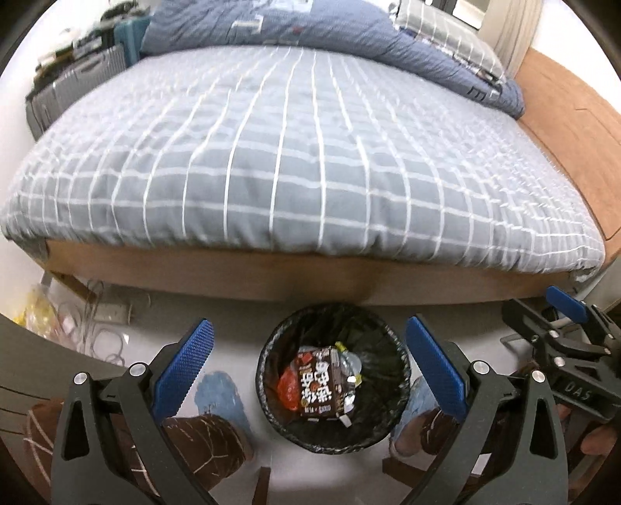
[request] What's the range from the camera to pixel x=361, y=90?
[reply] Around 42.5 centimetres.
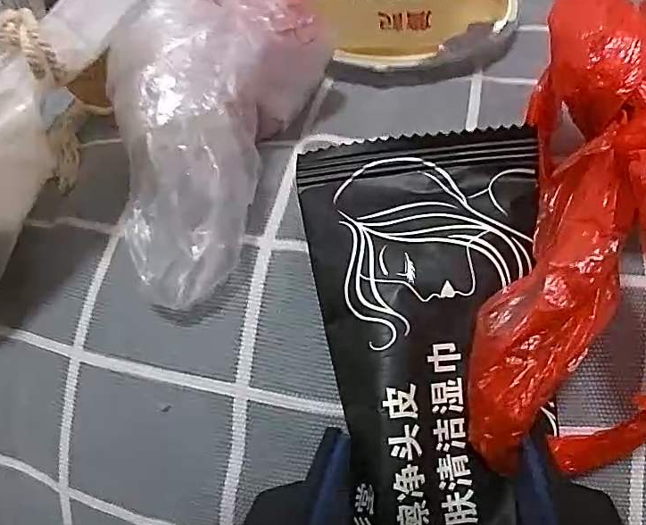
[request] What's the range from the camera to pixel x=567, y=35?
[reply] Around 9.8 centimetres.
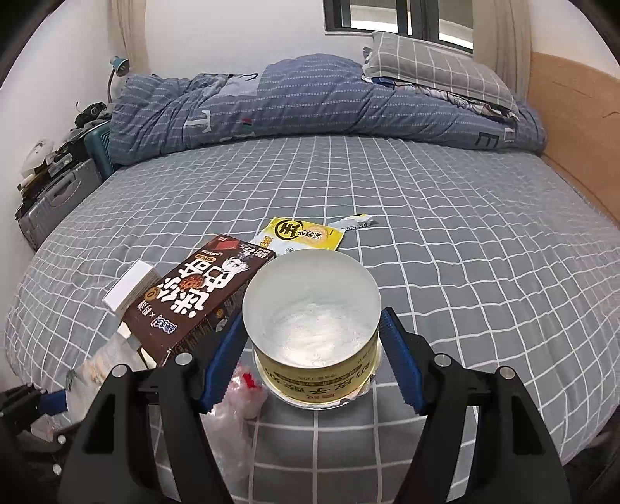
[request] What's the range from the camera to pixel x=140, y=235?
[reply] Around 37.4 centimetres.
